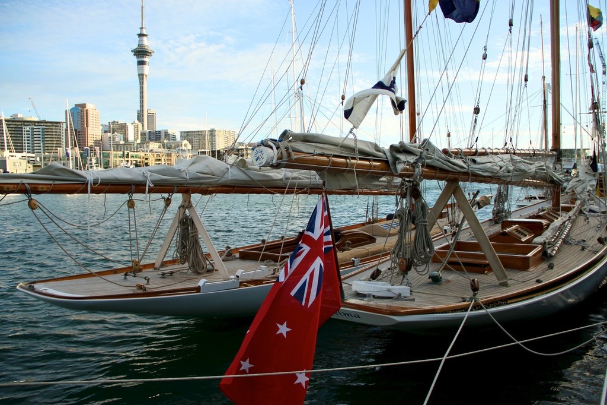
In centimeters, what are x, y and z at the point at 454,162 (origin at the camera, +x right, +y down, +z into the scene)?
(281, -75, 898)

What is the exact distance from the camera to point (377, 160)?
308 inches

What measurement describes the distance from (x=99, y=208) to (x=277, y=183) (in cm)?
4569

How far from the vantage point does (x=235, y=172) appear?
435 inches

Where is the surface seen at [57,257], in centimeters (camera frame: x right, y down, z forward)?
(-1099, 245, 2156)

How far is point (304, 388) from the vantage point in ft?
18.9

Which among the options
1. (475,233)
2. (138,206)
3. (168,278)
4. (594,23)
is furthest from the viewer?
(138,206)

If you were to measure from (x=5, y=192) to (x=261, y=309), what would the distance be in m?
4.67

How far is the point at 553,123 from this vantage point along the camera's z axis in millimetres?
17969

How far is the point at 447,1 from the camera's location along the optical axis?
436 inches

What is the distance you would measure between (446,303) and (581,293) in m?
4.54

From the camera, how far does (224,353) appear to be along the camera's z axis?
974cm

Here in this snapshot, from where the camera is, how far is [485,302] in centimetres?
783

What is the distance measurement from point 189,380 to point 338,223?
24793 millimetres

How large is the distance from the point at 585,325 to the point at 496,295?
4.74m

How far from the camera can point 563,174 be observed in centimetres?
1834

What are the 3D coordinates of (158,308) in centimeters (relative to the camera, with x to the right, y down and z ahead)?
(-289, 211, 962)

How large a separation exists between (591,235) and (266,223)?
2349 cm

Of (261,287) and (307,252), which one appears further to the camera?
(261,287)

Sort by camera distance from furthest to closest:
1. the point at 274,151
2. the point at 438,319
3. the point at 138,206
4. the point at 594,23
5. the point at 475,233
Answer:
the point at 138,206 > the point at 594,23 > the point at 475,233 > the point at 438,319 > the point at 274,151

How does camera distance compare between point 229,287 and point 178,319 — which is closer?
point 229,287

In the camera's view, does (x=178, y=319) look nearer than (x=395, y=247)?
No

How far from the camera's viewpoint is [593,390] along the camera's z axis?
7949 millimetres
